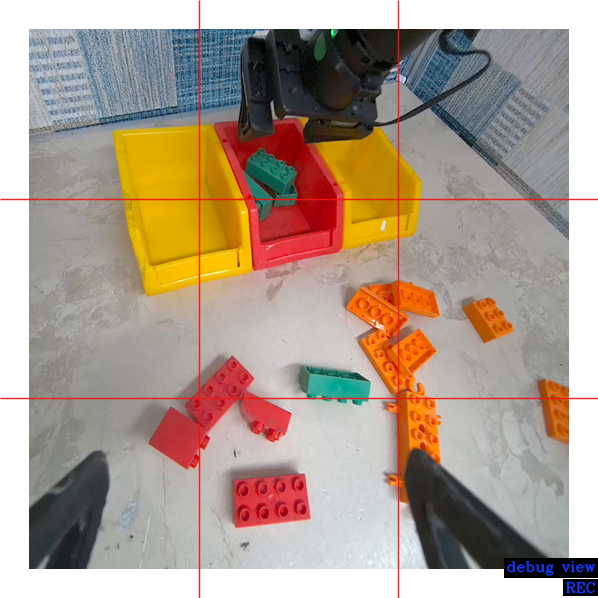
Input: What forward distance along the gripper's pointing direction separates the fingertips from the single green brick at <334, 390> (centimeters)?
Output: 16.5
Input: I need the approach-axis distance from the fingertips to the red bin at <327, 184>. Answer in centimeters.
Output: 32.2
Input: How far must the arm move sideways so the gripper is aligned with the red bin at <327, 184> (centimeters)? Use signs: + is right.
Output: 9.3
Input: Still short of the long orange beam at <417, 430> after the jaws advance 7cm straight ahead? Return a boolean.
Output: true
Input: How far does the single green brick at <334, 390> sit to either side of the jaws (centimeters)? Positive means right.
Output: 8.2
